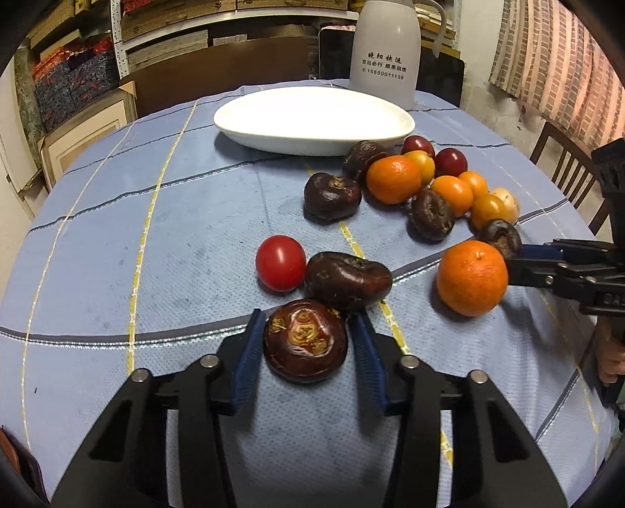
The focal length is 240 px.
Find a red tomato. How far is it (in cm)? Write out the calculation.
Pixel: (280, 263)
Edges: (278, 292), (283, 235)
Span in the image = sqrt((283 - 278)^2 + (292 - 235)^2) = 57 px
True span: about 3.2 cm
Depth = focal length * true span / span in the image = 240 * 3.2 / 57 = 13.5 cm
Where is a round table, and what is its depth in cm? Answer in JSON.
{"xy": [117, 219], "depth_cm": 18.2}
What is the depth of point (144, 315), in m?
0.126
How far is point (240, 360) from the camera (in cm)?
8.1
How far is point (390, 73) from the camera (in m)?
0.325
